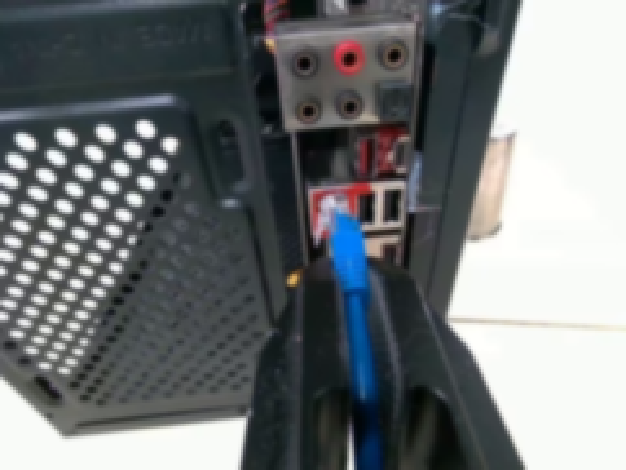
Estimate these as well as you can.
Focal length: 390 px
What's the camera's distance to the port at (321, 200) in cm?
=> About 12.9 centimetres.
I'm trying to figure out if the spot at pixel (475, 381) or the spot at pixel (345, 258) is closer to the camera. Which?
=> The spot at pixel (475, 381).
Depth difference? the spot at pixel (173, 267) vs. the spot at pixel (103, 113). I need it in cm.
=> About 3.7 centimetres.
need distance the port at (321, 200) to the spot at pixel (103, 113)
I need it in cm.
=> About 6.8 centimetres.
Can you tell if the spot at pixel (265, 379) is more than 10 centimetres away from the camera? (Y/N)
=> N.
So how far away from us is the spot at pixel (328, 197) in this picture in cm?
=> About 12.7 centimetres.
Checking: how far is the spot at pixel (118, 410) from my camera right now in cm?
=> About 18.8 centimetres.
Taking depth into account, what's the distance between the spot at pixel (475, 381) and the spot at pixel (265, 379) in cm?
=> About 3.3 centimetres.
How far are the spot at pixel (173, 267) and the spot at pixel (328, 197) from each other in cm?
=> About 6.0 centimetres.
